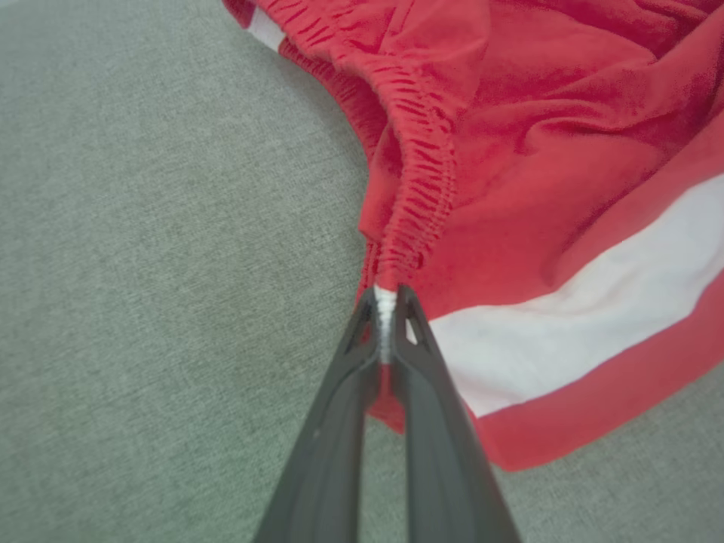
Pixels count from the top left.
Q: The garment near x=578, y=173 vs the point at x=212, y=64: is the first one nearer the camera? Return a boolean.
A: true
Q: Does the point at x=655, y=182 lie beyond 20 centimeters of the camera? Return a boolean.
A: false
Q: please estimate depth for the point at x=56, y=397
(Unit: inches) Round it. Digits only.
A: 5
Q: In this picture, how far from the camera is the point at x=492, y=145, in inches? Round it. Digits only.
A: 6
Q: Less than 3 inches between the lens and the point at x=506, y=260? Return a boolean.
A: false
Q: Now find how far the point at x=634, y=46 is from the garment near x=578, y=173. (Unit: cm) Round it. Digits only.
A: 7
